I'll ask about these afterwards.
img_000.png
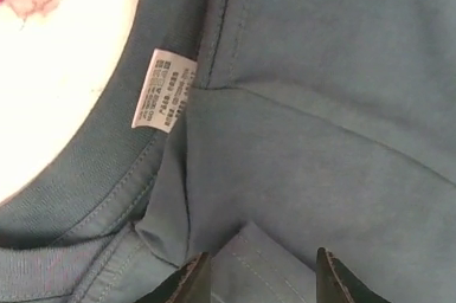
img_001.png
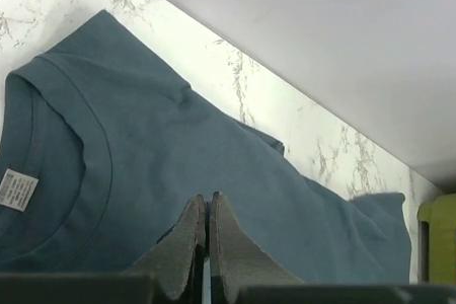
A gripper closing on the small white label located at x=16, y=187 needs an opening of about 0.9 inches.
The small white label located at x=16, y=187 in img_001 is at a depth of 11.7 inches.
